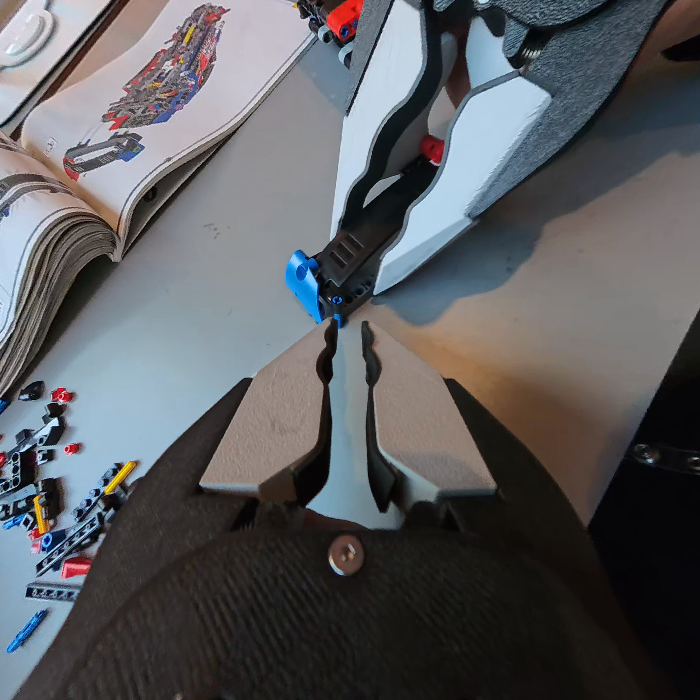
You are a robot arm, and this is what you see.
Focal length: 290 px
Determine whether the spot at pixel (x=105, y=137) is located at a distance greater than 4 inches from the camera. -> Yes
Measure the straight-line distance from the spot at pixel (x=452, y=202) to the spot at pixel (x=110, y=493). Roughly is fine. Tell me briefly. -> ~10 inches
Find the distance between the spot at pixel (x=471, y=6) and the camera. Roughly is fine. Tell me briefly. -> Around 4 inches.
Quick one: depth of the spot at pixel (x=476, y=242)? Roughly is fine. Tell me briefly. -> Estimated at 7 inches.
